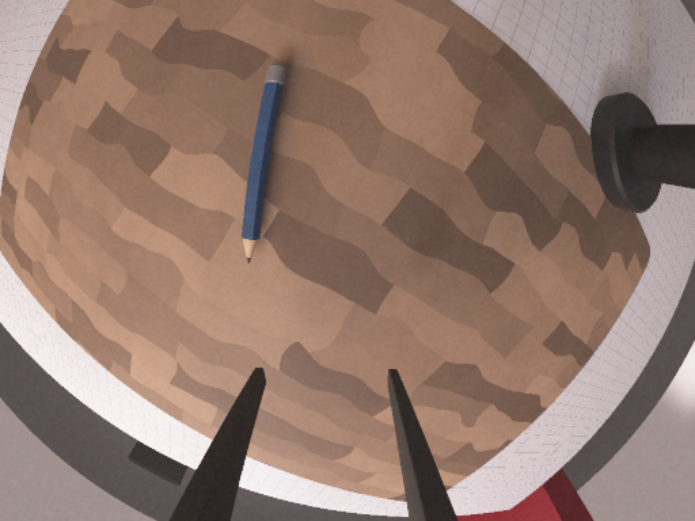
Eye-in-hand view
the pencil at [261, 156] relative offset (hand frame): Left by 1.2 inches, then up by 4.1 inches, then forward by 0.9 inches.
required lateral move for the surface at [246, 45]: Left.
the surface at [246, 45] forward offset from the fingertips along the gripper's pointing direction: 1.3 inches.
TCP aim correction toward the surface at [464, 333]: Right by 3.4 inches, then up by 0.1 inches.
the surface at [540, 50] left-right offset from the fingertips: Right by 5.3 inches.
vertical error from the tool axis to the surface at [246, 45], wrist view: Up by 6.7 inches.
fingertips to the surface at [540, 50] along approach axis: 1.5 inches.
